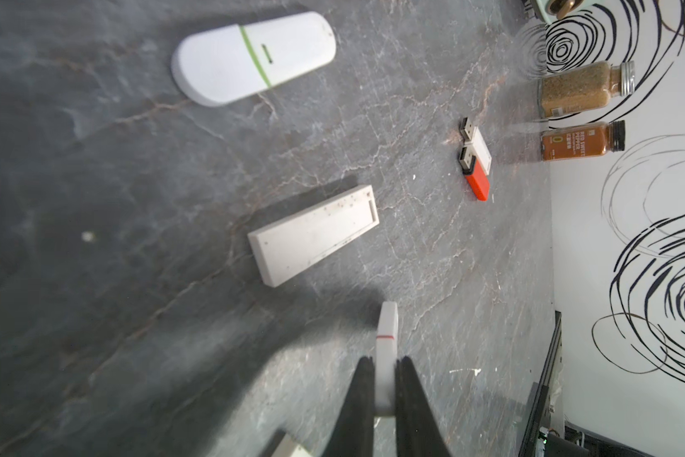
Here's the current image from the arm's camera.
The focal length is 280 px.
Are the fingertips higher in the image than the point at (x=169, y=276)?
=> No
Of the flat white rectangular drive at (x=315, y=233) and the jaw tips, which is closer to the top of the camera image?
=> The flat white rectangular drive at (x=315, y=233)
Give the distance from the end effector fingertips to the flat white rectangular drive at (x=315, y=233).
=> Approximately 5.0 centimeters
